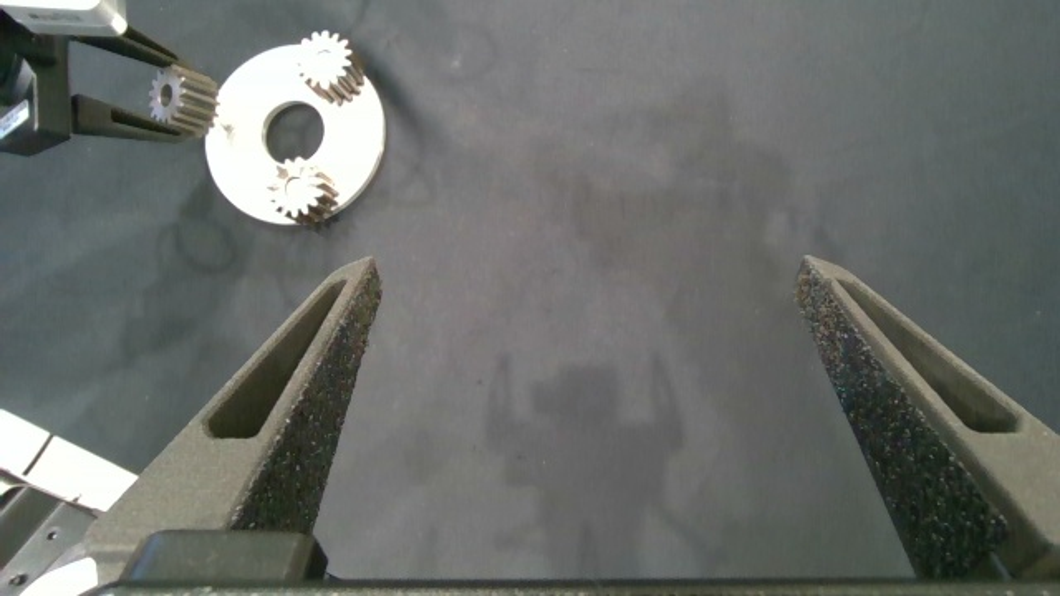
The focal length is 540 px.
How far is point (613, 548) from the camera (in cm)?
36.2
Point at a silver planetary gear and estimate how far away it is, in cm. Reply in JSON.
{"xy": [303, 187], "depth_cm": 38.2}
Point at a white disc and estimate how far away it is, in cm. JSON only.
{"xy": [262, 88], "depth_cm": 40.1}
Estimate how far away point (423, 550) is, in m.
0.371
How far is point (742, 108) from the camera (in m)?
0.382
